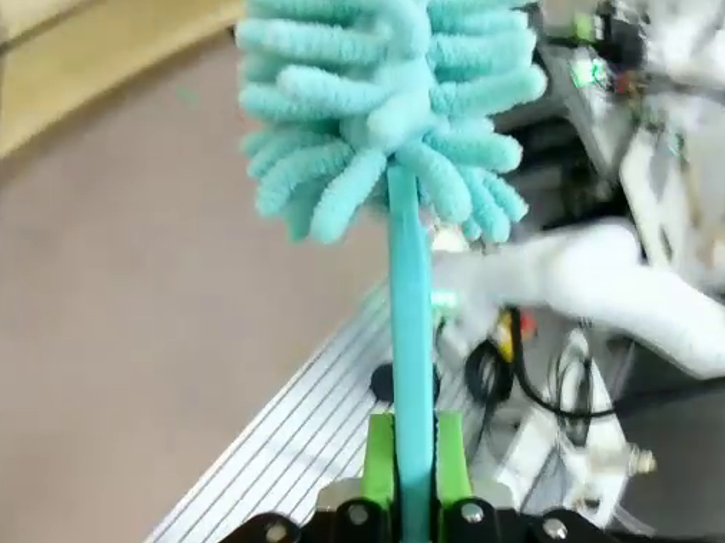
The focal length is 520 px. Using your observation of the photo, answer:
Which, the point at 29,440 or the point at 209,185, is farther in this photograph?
the point at 209,185

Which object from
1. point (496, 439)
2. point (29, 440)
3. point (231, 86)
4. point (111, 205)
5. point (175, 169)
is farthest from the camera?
point (496, 439)

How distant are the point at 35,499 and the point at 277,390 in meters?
0.33

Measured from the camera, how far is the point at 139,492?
0.51 m

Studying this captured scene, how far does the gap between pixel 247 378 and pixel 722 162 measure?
3.57 meters

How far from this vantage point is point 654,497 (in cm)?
241.4

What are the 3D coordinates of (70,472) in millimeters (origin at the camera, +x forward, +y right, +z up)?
(464, -314, -208)

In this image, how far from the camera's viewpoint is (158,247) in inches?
22.21

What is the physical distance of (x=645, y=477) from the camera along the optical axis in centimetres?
255.0

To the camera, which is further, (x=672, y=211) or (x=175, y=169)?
(x=672, y=211)

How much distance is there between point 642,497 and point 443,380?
2.27m

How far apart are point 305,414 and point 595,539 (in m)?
0.65

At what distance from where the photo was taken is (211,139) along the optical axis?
0.62 metres

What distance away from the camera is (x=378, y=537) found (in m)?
0.09

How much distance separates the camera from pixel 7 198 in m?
0.46

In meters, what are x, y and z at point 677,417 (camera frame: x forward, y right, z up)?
(2.719, 1.949, -0.887)

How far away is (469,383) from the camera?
1.09 meters
